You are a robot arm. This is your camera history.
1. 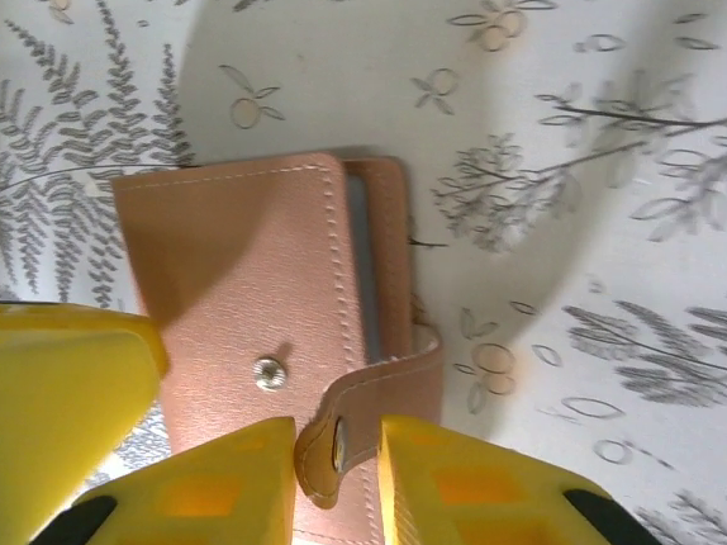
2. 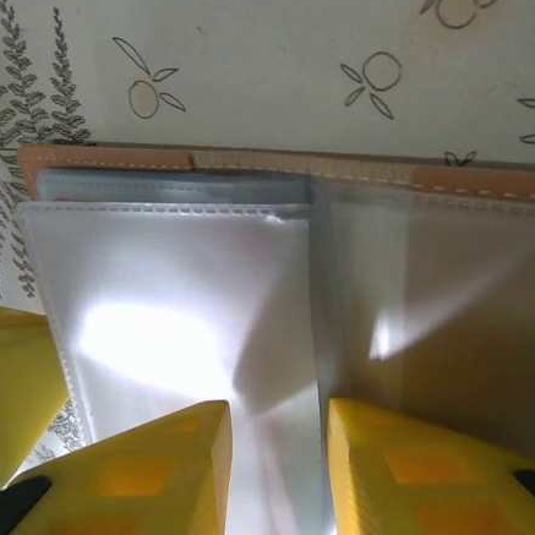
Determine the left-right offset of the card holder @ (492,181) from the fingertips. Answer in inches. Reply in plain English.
Something like 1.1 inches right.
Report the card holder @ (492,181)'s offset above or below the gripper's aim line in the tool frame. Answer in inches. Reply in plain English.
Moving 2.0 inches up aligns it.
